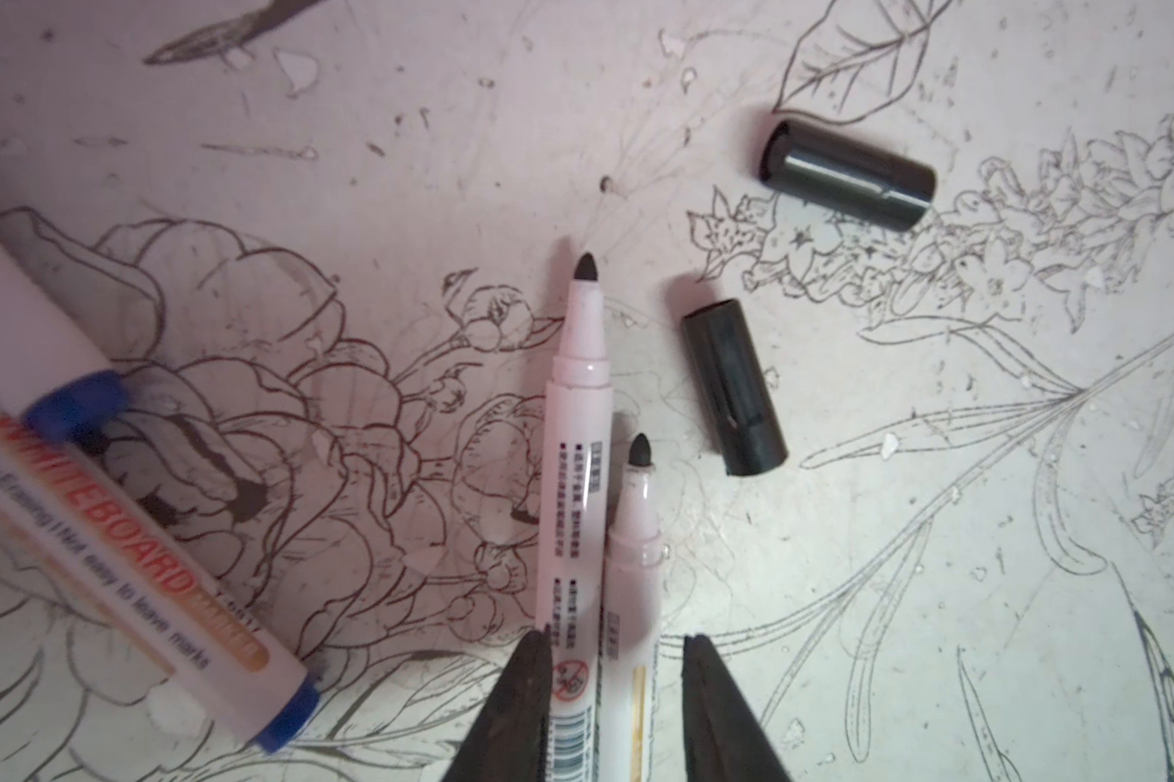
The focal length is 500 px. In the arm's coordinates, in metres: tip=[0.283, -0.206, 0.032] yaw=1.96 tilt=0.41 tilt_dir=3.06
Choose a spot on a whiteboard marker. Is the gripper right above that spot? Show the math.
Whiteboard marker: pixel (120, 529)
Going straight down, the gripper lands at: (601, 631)
Error right in the picture ≈ -0.084 m
Error up in the picture ≈ 0.026 m
Picture right, in the arm's axes = (cos(yaw), sin(yaw)) = (cos(1.96), sin(1.96)) = (-0.379, 0.925)
Picture up, in the arm's axes = (-sin(yaw), cos(yaw)) = (-0.925, -0.379)
Move = error right × picture right + error up × picture up = -0.084 × (-0.379, 0.925) + 0.026 × (-0.925, -0.379) = (0.008, -0.088) m
Goal = tip + move = (0.283, -0.206) + (0.008, -0.088) = (0.291, -0.294) m
Distance to move = √(0.008² + (-0.088)²) = 0.088 m
Lined up (within 0.02 m)? 0.088 ≥ 0.02, so no
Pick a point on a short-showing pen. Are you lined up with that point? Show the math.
Short-showing pen: pixel (630, 551)
Going straight down, the gripper lands at: (601, 631)
Error right in the picture ≈ 0.006 m
Error up in the picture ≈ 0.016 m
Picture right, in the arm's axes = (cos(yaw), sin(yaw)) = (cos(1.96), sin(1.96)) = (-0.379, 0.925)
Picture up, in the arm's axes = (-sin(yaw), cos(yaw)) = (-0.925, -0.379)
Move = error right × picture right + error up × picture up = 0.006 × (-0.379, 0.925) + 0.016 × (-0.925, -0.379) = (-0.017, -0.001) m
Goal = tip + move = (0.283, -0.206) + (-0.017, -0.001) = (0.266, -0.207) m
Distance to move = √((-0.017)² + (-0.001)²) = 0.017 m
Lined up (within 0.02 m)? 0.017 < 0.02, so yes
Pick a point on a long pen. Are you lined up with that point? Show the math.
Long pen: pixel (579, 435)
Going straight down, the gripper lands at: (601, 631)
Error right in the picture ≈ -0.004 m
Error up in the picture ≈ 0.040 m
Picture right, in the arm's axes = (cos(yaw), sin(yaw)) = (cos(1.96), sin(1.96)) = (-0.379, 0.925)
Picture up, in the arm's axes = (-sin(yaw), cos(yaw)) = (-0.925, -0.379)
Move = error right × picture right + error up × picture up = -0.004 × (-0.379, 0.925) + 0.040 × (-0.925, -0.379) = (-0.035, -0.019) m
Goal = tip + move = (0.283, -0.206) + (-0.035, -0.019) = (0.248, -0.225) m
Distance to move = √((-0.035)² + (-0.019)²) = 0.040 m
Lined up (within 0.02 m)? 0.040 ≥ 0.02, so no
